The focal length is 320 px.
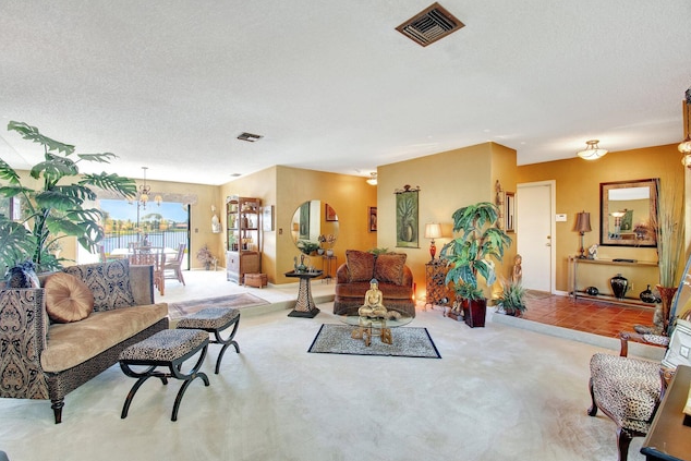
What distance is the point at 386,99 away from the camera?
324 cm

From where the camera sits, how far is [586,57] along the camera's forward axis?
7.98 feet

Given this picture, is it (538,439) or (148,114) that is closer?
(538,439)

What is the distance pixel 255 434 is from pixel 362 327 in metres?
1.71

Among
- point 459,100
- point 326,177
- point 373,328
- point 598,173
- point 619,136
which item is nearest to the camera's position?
point 459,100

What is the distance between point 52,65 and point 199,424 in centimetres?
296

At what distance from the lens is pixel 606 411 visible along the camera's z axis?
1975mm

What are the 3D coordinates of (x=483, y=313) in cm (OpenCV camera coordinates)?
(189, 114, 441)

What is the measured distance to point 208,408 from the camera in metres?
2.40

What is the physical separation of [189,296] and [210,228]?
14.0ft

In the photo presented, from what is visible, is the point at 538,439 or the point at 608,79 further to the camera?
the point at 608,79

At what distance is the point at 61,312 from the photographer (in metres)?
2.78

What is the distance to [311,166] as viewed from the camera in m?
6.82

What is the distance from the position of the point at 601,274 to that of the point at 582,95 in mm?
3907

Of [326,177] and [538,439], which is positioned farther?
[326,177]

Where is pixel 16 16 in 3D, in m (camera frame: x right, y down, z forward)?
(-1.99, -1.29, 1.96)

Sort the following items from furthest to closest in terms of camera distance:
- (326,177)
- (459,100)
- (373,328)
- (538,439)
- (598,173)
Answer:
(326,177) → (598,173) → (373,328) → (459,100) → (538,439)

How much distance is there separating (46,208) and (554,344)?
17.7ft

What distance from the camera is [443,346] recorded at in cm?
366

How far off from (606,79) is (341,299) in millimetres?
3966

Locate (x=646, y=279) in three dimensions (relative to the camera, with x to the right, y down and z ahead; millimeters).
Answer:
(4848, 791, 5163)

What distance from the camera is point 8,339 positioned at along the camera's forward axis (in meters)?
2.24

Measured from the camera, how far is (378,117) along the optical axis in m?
3.76
